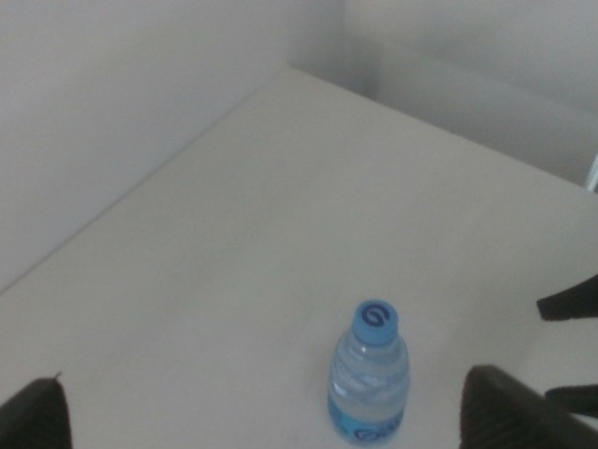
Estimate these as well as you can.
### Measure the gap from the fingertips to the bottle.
0.382 m.

